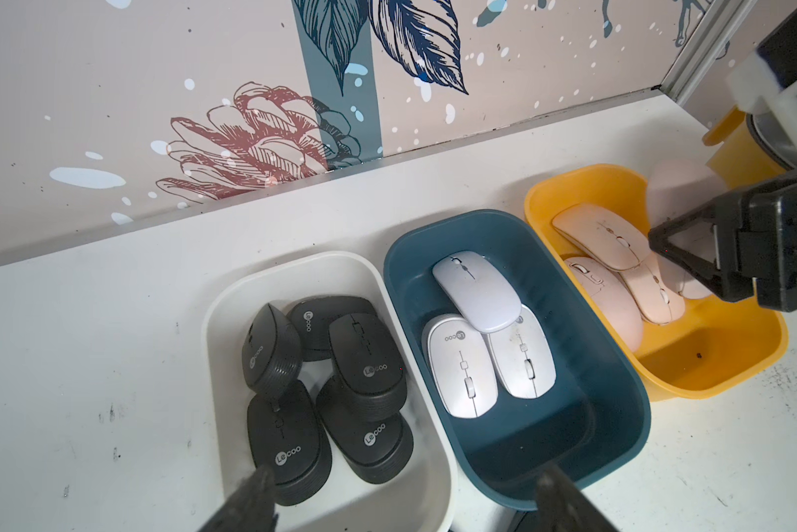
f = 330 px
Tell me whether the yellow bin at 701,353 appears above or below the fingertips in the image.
In the image, the yellow bin at 701,353 is above the fingertips.
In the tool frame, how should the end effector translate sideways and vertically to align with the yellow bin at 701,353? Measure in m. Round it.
It's 0.32 m right and 0.13 m down.
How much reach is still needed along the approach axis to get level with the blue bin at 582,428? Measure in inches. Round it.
6 in forward.
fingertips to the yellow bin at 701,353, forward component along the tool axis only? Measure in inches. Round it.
9 in in the pointing direction.
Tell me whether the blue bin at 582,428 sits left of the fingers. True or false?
False.
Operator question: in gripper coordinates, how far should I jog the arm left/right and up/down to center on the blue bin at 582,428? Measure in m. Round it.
Go 0.17 m right and 0.16 m down.
